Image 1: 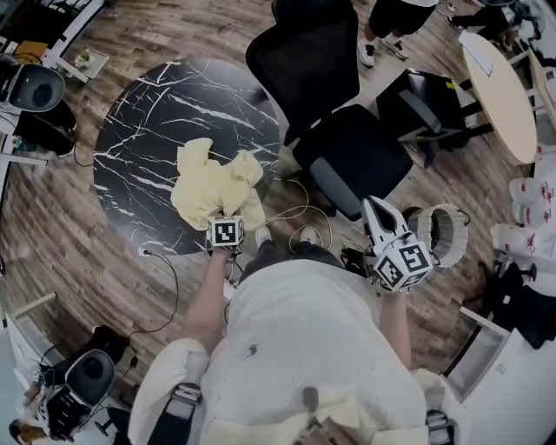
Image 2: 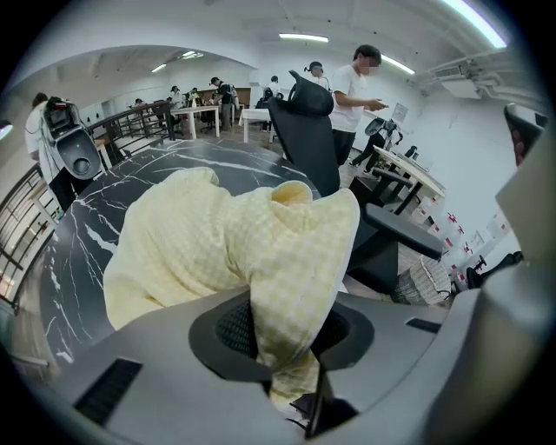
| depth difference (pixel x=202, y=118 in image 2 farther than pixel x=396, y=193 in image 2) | 2.2 m. |
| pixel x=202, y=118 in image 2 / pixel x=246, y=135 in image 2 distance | 3.0 m. |
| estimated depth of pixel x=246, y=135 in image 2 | 2.1 m. |
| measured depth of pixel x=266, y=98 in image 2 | 4.1 m. |
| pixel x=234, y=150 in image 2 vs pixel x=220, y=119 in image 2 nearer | Pixel x=234, y=150 in image 2. |
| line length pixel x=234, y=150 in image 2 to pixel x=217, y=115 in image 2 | 3.6 m. |
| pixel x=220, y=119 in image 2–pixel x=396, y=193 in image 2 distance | 5.3 m. |
